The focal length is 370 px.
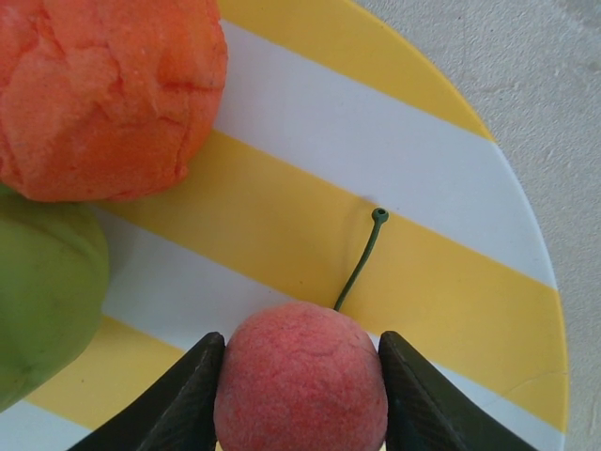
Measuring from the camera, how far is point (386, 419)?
80mm

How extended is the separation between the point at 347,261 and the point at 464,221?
3.5cm

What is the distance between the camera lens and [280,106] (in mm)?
103

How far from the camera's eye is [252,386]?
0.075 metres

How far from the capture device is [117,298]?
0.357 ft

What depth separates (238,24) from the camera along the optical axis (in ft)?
0.328

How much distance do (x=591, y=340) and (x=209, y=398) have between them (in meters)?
0.117

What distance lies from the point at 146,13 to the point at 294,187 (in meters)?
0.059

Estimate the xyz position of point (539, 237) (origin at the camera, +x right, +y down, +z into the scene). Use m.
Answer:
(0.067, 0.004, 0.099)

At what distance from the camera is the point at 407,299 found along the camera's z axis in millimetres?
107

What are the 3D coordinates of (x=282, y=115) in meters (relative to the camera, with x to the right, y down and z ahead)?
(-0.004, -0.030, 0.103)

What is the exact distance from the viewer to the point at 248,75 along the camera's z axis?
4.01 inches

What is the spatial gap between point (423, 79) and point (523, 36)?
3.9cm

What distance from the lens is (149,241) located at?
10.7cm

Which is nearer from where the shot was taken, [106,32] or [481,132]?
[106,32]

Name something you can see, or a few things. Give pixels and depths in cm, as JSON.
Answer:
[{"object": "striped plate", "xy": [422, 187], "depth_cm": 10.3}, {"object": "orange fruit", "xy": [103, 94], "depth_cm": 5.7}, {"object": "green fruit", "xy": [41, 301], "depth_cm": 7.1}, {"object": "small pink fruit", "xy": [300, 376], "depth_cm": 7.4}]

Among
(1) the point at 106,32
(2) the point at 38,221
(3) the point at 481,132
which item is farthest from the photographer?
(3) the point at 481,132

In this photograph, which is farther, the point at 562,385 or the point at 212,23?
the point at 562,385
